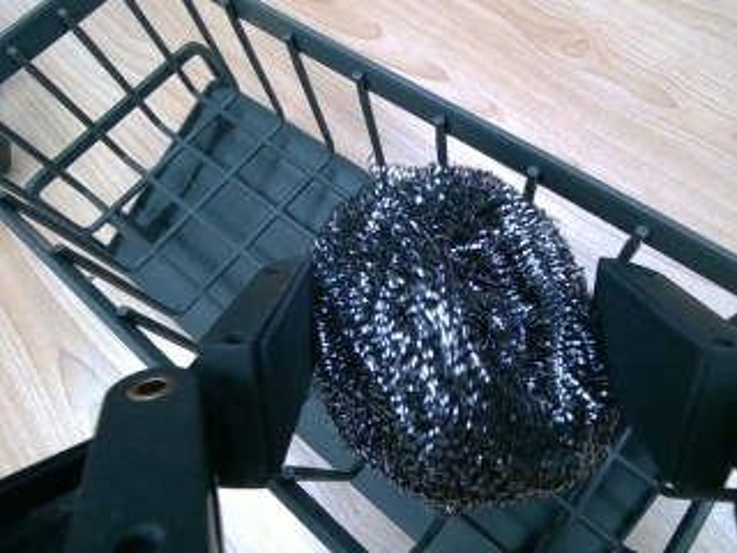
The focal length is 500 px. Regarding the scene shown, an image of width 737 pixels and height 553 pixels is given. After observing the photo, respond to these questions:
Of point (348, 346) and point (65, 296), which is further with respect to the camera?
point (65, 296)

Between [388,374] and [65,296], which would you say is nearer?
[388,374]

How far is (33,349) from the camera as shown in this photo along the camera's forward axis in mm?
239

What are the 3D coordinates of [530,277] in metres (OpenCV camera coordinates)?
(0.031, 0.000, 0.094)

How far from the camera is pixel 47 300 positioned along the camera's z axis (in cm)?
24.7

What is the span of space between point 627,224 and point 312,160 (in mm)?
156

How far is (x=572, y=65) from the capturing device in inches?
9.59

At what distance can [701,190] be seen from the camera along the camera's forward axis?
8.11 inches

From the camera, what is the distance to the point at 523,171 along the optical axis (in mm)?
100

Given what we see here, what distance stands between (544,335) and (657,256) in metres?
0.142

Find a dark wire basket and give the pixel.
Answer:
(192, 173)

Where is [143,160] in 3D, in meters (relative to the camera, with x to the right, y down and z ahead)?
(-0.116, -0.060, 0.271)

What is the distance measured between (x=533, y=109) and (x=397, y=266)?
7.11 inches

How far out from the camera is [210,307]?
0.219 m

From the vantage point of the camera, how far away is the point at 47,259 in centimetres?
12.7

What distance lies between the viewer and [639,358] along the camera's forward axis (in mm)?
79

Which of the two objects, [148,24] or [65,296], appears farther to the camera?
[65,296]

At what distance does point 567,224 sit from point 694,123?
3.19 inches
